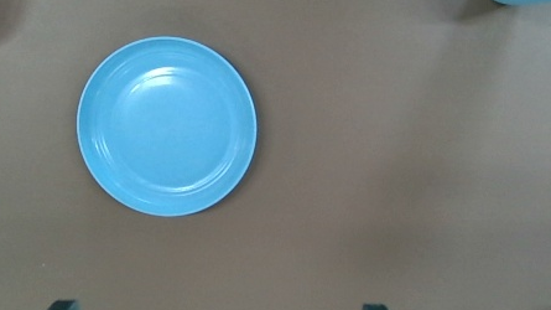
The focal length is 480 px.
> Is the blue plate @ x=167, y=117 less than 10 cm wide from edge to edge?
no
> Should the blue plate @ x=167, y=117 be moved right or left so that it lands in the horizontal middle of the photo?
right
